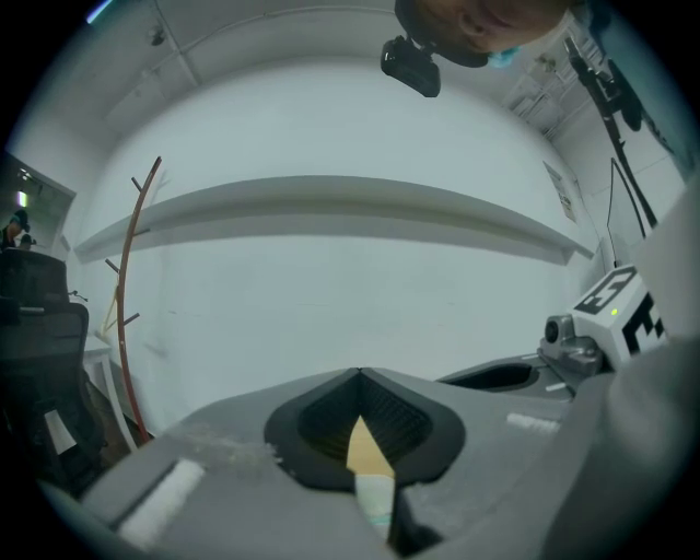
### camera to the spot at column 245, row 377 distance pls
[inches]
About 21.0 in.

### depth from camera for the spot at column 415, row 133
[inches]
About 21.5 in.

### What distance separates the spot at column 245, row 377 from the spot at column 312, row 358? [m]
About 0.294 m.

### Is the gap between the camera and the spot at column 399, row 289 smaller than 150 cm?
Yes.

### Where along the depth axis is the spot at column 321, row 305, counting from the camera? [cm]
About 58.7 cm.

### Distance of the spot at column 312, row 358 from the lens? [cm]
About 56.4 cm.

